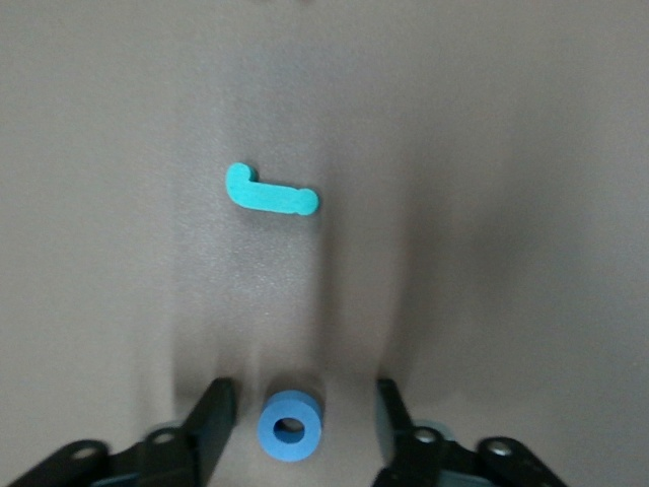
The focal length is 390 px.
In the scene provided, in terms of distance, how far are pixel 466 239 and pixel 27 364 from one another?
0.563 feet

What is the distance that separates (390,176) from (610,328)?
0.097 meters

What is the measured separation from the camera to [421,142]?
0.452 ft

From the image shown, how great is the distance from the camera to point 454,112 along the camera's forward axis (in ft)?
0.447

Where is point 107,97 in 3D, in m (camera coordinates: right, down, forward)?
(-0.079, -0.054, 0.139)

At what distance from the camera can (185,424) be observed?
12.1 centimetres

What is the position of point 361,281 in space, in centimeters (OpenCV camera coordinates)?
(1.2, 1.2, 14.3)

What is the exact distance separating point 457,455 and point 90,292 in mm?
137

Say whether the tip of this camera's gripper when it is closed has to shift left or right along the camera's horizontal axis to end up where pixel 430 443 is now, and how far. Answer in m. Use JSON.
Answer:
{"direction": "right", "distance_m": 0.039}

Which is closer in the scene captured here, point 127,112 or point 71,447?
point 71,447

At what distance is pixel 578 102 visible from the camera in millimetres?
135

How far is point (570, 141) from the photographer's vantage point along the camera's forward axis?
0.136 m

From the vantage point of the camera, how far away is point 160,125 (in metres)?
0.140

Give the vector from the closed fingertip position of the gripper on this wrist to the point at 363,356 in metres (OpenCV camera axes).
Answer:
(0.024, -0.022, -0.019)

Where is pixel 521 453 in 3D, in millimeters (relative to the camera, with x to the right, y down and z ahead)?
(51, 54, 103)

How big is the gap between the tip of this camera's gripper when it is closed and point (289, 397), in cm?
2.2

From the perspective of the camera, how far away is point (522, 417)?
146 millimetres

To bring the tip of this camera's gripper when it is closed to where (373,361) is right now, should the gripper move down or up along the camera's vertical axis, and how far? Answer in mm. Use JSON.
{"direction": "up", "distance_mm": 20}

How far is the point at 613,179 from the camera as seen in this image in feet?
0.448

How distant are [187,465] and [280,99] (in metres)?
0.115

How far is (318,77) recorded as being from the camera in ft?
0.448

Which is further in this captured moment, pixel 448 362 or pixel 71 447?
pixel 448 362

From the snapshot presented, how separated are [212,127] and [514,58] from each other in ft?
0.353

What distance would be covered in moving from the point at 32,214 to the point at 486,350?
0.174 meters

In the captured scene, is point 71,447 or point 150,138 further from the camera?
point 150,138
